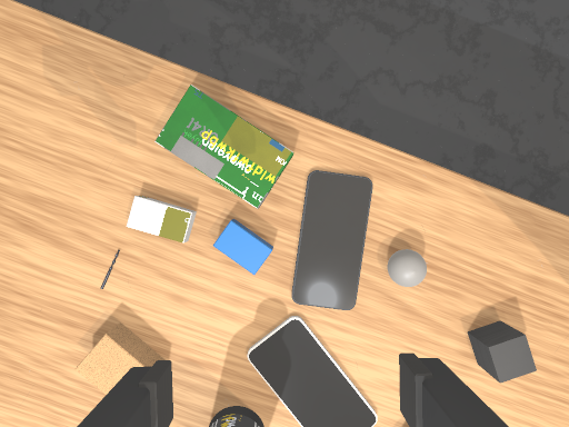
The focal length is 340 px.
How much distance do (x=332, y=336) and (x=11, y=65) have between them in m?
0.46

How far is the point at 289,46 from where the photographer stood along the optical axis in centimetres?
107.6

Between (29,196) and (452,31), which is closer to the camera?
(29,196)

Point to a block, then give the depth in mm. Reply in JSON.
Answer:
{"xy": [243, 246], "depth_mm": 354}

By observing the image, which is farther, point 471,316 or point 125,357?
point 471,316

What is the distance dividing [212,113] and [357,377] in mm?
331

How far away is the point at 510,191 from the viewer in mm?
1106

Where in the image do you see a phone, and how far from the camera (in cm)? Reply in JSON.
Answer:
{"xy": [331, 240], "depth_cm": 37.3}

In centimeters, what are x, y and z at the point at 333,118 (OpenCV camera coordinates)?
(15.9, -30.5, 108.8)

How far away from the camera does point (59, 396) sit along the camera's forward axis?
0.39 m

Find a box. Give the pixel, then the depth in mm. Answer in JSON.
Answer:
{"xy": [225, 147], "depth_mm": 342}

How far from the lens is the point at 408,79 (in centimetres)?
108.5

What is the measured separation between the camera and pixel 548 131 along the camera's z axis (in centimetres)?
109.8

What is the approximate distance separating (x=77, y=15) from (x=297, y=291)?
1192 mm

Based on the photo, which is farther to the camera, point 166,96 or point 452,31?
point 452,31

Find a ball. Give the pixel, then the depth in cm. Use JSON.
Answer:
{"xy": [407, 268], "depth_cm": 34.4}

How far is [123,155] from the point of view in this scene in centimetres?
37.4

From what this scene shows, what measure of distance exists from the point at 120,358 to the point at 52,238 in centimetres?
15.3

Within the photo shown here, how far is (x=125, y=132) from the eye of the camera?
37.3 centimetres

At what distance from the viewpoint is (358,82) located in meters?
1.08

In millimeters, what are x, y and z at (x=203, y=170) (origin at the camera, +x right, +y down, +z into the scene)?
(-81, -43, 343)
